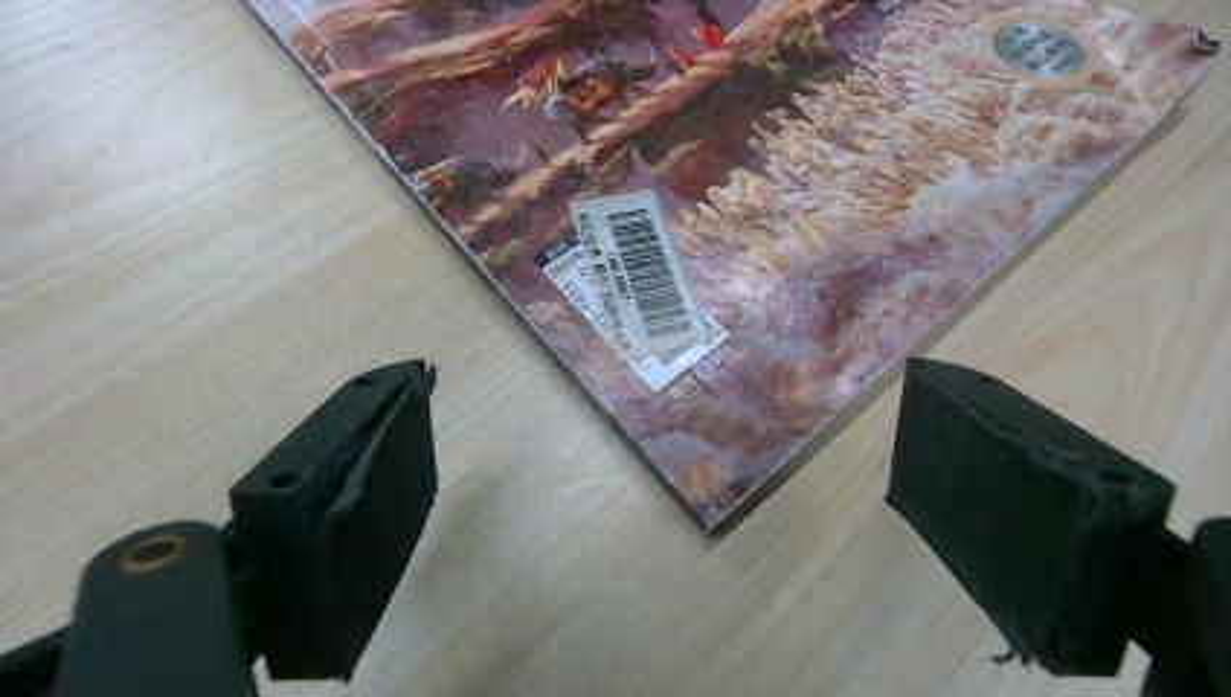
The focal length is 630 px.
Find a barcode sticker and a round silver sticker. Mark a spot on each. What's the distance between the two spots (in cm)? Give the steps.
Barcode sticker: pixel (651, 318), depth ≈ 12.6 cm
Round silver sticker: pixel (1040, 50), depth ≈ 17.3 cm
Gap across the image ≈ 13.4 cm
Depth gap = 17.3 - 12.6 = 4.7 cm
Distance = √(gap across the image² + depth gap²) = √(13.4² + 4.7²) = 14.2 cm
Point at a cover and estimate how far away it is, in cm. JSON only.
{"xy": [735, 181], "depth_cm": 14.4}
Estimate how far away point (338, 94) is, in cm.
15.4
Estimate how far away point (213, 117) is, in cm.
15.6
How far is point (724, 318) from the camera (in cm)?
12.7
